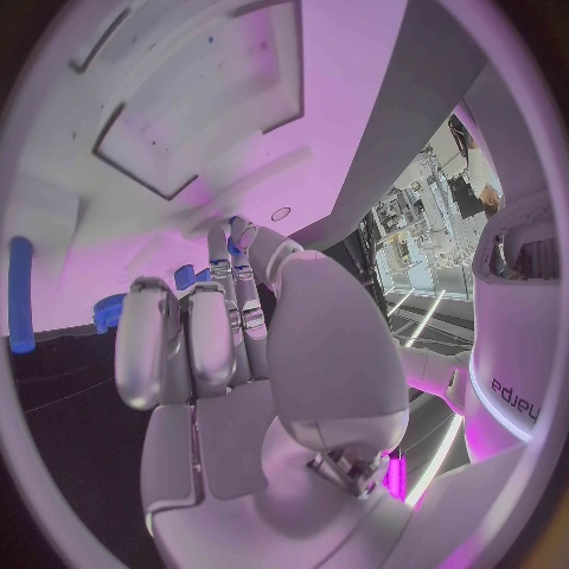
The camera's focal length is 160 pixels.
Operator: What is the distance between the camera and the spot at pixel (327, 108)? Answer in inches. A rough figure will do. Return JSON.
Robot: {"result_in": 3}
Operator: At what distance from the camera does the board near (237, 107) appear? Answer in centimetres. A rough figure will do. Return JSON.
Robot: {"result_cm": 4}
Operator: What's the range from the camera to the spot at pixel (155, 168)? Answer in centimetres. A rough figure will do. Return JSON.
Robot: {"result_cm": 4}
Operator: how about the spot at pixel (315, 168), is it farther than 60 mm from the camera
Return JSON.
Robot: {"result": true}
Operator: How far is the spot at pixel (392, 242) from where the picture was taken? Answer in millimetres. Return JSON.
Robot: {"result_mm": 2774}
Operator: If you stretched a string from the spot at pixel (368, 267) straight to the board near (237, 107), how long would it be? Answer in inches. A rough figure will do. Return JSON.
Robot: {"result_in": 29}
